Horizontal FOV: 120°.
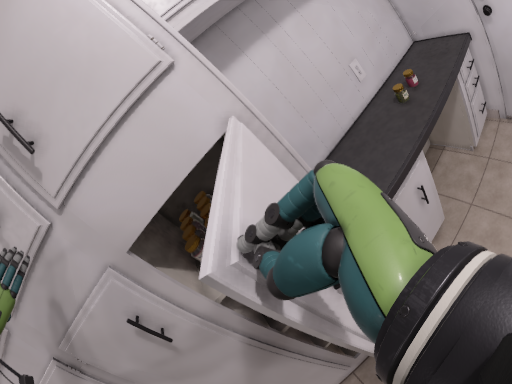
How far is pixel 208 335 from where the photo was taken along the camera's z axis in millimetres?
599

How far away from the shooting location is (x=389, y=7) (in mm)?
1214

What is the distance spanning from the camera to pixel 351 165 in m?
1.09

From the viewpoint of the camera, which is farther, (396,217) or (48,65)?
(48,65)

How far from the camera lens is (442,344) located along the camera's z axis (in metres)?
0.04

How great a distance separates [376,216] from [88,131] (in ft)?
1.62

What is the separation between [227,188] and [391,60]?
1.68m

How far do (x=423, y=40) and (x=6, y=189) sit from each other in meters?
2.32

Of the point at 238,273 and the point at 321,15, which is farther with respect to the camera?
the point at 321,15

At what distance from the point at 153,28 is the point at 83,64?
0.16 m

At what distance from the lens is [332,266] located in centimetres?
9.2

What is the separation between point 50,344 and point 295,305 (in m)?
0.78

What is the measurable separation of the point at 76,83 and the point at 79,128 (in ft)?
0.30

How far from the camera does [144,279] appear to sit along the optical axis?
516 millimetres

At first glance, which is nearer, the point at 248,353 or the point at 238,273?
the point at 238,273

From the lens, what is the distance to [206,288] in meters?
0.69

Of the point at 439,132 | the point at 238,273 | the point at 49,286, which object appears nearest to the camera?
the point at 238,273

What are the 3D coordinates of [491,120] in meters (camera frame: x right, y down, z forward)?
(1.867, -0.567, 1.229)

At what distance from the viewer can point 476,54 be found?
0.99 meters

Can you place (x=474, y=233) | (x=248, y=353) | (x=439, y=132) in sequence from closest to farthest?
(x=248, y=353), (x=474, y=233), (x=439, y=132)

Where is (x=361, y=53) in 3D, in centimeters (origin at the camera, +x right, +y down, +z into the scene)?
(63.7, -83.7, 121.5)

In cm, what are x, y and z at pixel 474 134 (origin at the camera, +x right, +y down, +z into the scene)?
(151.2, -39.8, 117.6)

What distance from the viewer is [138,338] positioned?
52.4 cm
